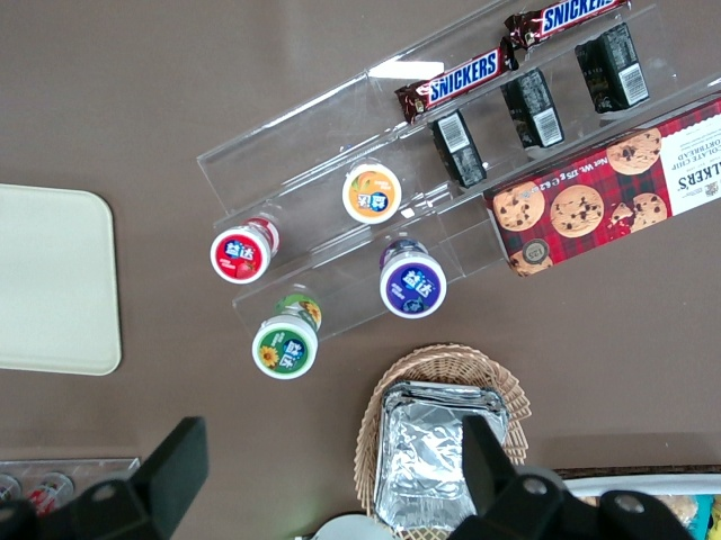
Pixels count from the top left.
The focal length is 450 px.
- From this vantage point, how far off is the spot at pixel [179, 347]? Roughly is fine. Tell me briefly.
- About 0.62 m.
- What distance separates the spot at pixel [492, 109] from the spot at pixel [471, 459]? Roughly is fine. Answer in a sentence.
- It comes to 0.50 m.
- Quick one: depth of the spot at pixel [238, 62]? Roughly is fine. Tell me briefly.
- Close to 0.54 m.
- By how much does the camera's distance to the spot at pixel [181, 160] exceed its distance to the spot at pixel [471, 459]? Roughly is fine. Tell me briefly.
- 0.44 m, approximately.
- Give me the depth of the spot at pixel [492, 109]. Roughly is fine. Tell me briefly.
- Roughly 0.54 m.
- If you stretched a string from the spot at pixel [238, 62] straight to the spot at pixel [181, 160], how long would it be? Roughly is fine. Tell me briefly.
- Close to 0.14 m.
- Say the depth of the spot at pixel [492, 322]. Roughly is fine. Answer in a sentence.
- Its depth is about 0.62 m.
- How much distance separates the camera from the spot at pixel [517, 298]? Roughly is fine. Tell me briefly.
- About 0.61 m from the camera.
